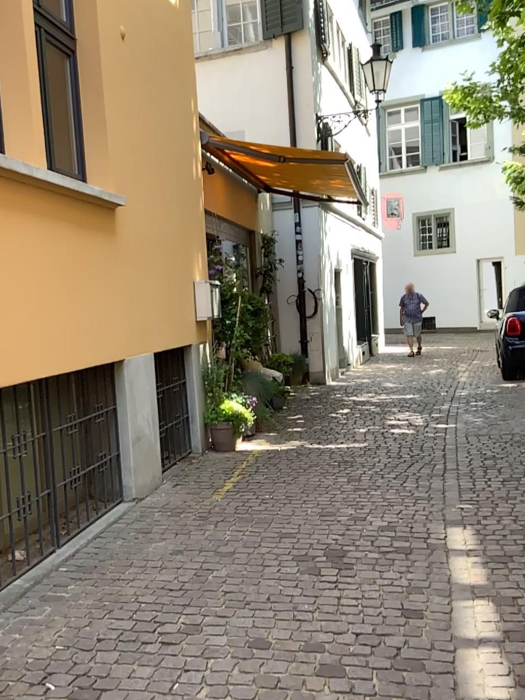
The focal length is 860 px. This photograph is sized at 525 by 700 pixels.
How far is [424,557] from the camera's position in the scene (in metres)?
4.38

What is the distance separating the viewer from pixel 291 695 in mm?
2943

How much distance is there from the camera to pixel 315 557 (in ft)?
14.6

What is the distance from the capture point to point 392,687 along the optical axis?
299cm

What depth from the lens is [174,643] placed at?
3397 millimetres

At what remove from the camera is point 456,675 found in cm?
307

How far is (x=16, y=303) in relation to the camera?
13.8 feet

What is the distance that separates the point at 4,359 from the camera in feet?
13.2
